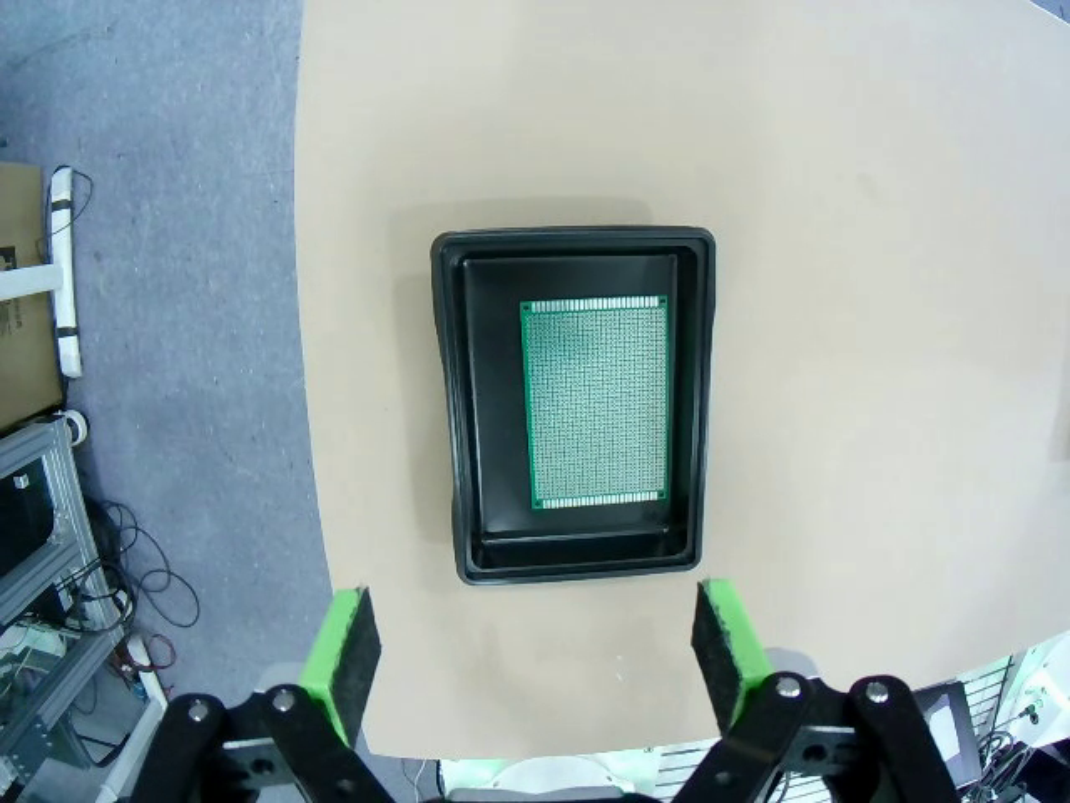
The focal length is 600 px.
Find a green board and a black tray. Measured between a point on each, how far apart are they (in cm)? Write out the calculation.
Green board: at (596, 352), depth ≈ 32.1 cm
Black tray: at (510, 539), depth ≈ 34.7 cm
Offset in the image plane ≈ 11.6 cm
Depth offset = 34.7 − 32.1 = 2.6 cm
Total distance = √(offset in the image plane² + depth offset²) = √(11.6² + 2.6²) = 11.9 cm
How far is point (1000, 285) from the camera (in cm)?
32.9
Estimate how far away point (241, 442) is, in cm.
121.6
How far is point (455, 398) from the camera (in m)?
0.292
